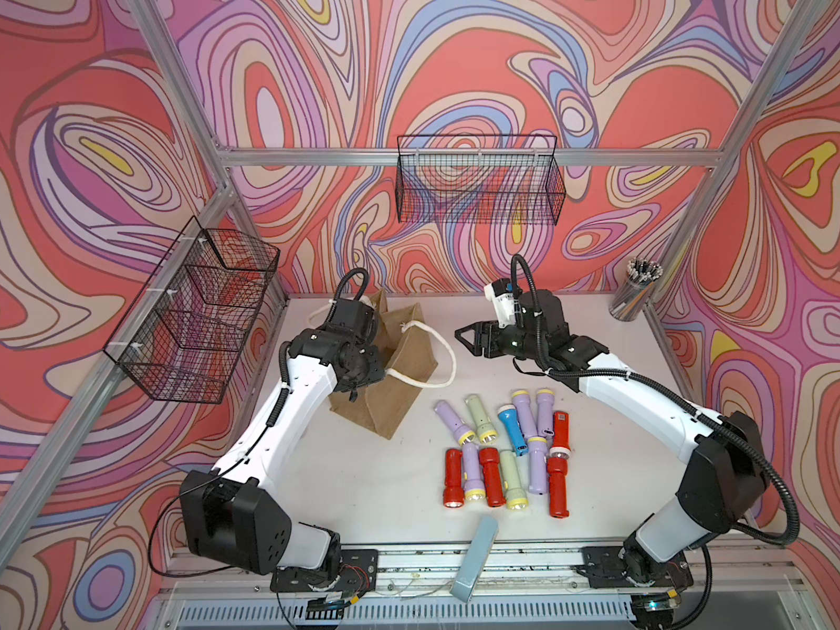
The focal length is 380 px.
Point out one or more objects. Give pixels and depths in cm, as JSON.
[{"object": "silver metal pen cup", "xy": [626, 305], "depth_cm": 112.1}, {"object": "grey blue rectangular block", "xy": [468, 577], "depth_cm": 70.3}]
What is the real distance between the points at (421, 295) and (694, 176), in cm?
81.0
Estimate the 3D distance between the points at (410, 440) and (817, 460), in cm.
79.4
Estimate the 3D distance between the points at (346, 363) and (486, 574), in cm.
51.8
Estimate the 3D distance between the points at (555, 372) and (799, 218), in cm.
58.4
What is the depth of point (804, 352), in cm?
71.7
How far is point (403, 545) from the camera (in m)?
0.775
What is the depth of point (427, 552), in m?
0.782
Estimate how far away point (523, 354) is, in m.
0.686
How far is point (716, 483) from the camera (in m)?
0.436
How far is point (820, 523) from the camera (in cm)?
69.6
